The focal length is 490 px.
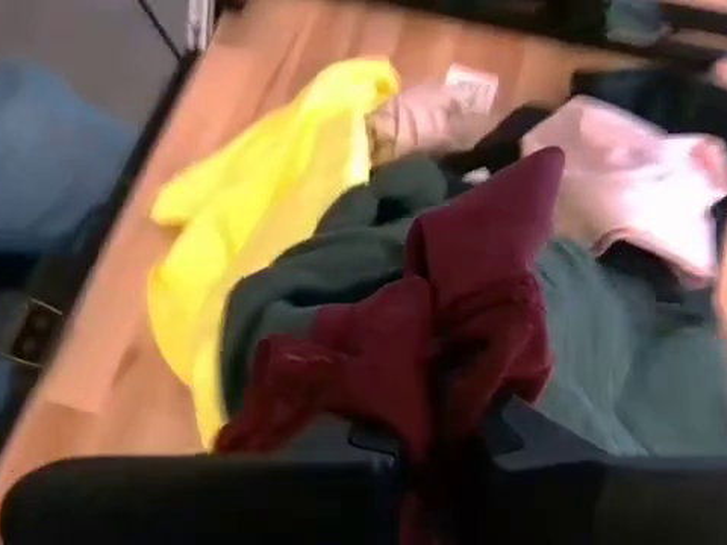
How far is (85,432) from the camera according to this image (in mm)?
363

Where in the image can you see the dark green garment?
(336, 280)

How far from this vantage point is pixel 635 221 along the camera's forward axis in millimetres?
317

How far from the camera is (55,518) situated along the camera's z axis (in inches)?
1.38

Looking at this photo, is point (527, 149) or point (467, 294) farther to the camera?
point (527, 149)

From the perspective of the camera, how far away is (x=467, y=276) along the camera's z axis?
0.093 m

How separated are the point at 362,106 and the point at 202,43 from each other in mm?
197

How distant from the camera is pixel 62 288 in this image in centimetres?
38.4

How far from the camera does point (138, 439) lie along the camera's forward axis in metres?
0.361

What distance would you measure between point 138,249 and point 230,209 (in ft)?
0.292

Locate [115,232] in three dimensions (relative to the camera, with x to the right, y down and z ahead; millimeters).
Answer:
(-215, -35, 423)

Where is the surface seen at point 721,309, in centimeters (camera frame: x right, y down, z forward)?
(30.3, 3.1, 41.0)

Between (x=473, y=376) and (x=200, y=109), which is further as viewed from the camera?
(x=200, y=109)

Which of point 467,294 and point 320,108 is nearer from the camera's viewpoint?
point 467,294

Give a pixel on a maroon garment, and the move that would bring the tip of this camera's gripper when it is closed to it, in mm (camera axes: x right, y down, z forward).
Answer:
(456, 324), offset (6, -9, -19)

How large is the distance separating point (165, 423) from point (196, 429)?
0.024 meters

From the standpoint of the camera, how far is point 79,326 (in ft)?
1.287

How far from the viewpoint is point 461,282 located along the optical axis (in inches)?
3.64

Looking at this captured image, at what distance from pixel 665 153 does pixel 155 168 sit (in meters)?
0.418
